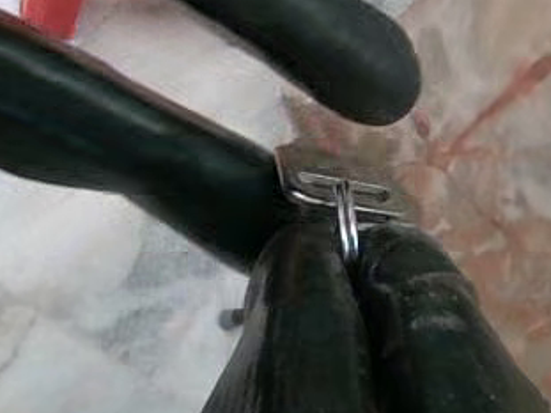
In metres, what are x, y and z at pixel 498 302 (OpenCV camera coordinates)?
(0.172, 0.074, 0.537)

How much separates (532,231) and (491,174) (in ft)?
0.205

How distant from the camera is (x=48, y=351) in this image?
85.3 centimetres

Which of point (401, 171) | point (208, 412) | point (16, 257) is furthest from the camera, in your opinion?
point (16, 257)

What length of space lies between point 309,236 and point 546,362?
45.1 centimetres

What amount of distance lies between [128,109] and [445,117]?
52.9 cm

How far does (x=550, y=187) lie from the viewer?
0.493 m

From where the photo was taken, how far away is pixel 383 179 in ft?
0.378

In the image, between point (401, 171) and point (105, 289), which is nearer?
point (401, 171)

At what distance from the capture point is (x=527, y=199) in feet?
1.684

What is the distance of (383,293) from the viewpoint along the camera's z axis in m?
0.077

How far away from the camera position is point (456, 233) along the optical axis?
58.4cm

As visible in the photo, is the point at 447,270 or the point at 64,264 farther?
the point at 64,264

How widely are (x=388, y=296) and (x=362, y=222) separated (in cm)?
2.7

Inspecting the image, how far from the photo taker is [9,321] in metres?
0.849

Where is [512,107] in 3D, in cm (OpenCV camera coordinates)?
(18.0, -7.5, 52.9)

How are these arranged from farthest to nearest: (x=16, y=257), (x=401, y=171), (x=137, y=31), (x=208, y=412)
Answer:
(x=137, y=31) > (x=16, y=257) > (x=401, y=171) > (x=208, y=412)

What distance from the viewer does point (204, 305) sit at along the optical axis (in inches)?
36.98

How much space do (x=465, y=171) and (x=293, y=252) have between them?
0.511m

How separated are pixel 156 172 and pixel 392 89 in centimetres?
3.6

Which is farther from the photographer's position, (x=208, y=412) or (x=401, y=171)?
(x=401, y=171)

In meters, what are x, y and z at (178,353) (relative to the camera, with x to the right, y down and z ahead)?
(-0.121, 0.185, 0.906)

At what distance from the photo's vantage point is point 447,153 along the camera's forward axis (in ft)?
1.964
